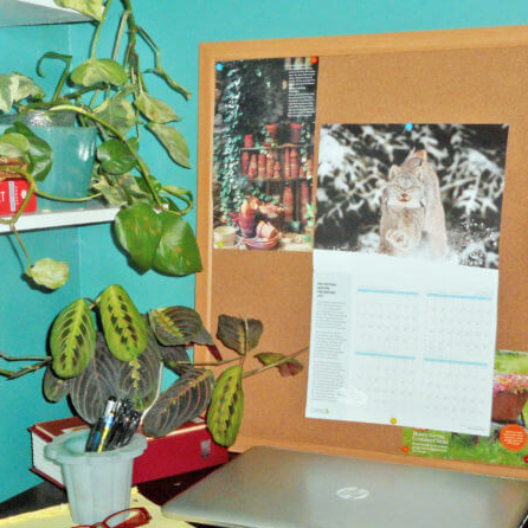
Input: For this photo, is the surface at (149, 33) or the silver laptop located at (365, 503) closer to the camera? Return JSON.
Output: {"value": "silver laptop located at (365, 503)"}
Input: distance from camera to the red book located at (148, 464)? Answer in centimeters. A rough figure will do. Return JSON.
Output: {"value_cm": 166}
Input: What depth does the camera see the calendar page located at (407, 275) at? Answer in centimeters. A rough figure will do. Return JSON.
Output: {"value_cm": 167}
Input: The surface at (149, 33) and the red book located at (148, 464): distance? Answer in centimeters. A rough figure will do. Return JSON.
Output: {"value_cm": 57}
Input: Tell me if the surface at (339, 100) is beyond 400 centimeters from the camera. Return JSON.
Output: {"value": false}
